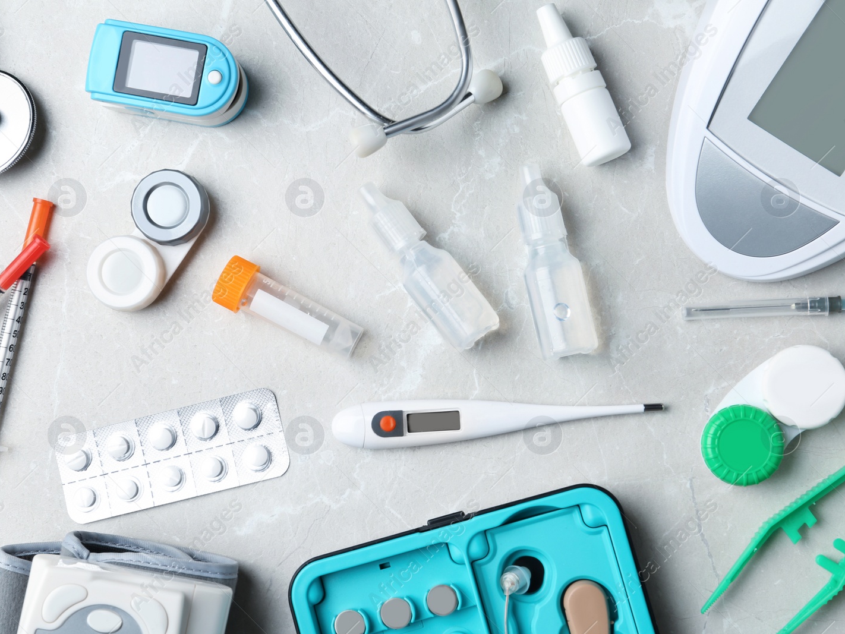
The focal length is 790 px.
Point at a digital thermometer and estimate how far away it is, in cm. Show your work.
Position in the image: (455, 420)
Opposite edges: (332, 429), (660, 406)
Apparent size = sqrt((660 - 332)^2 + (429 - 406)^2) = 329 px
Real size: about 12.5 cm
Distance = focal length * real size / apparent size = 790 * 12.5 / 329 = 30.0 cm
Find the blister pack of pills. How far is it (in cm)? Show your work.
Position in the image: (173, 456)
Opposite edges: (63, 484), (281, 427)
Apparent size = sqrt((281 - 63)^2 + (484 - 427)^2) = 225 px
Real size: about 8.9 cm
Distance = focal length * real size / apparent size = 790 * 8.9 / 225 = 31.2 cm
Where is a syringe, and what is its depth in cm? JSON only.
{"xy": [6, 353], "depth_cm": 31.3}
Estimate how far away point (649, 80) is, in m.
0.306
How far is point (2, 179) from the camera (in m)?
0.320
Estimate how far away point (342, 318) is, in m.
0.307
